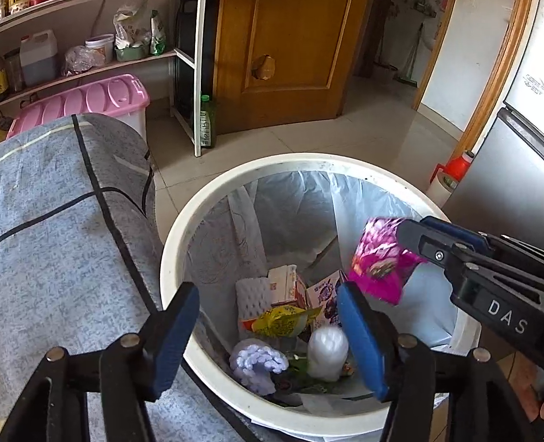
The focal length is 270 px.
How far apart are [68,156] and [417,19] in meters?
3.64

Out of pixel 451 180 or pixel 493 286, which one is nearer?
pixel 493 286

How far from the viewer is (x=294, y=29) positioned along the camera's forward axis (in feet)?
3.18

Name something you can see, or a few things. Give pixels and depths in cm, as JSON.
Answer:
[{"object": "yellow wrapper", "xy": [280, 320], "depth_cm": 21.8}, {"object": "white wad", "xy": [327, 351], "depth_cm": 18.8}, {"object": "plastic liner", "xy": [364, 199], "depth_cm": 26.9}, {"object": "grey-blue checked cloth", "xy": [40, 230], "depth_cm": 16.6}, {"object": "white bin", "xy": [171, 265], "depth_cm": 16.8}]

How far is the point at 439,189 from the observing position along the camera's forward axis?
81.4cm

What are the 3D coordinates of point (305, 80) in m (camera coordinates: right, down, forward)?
(0.168, -0.688, 1.209)

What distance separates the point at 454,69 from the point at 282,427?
97.54 inches

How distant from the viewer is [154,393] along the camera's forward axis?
59mm

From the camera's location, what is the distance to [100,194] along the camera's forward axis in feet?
0.68

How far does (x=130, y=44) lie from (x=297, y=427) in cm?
116.9

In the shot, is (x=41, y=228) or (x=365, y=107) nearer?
(x=41, y=228)

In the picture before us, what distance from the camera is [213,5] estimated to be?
0.80m

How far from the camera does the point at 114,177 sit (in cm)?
24.0

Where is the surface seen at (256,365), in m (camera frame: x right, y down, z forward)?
(-0.009, 0.081, 0.138)

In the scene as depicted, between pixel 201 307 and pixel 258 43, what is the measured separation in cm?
110.1

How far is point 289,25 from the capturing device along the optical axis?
37.26 inches

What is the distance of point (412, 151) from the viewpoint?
1474mm

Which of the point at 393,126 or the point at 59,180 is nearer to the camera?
the point at 59,180
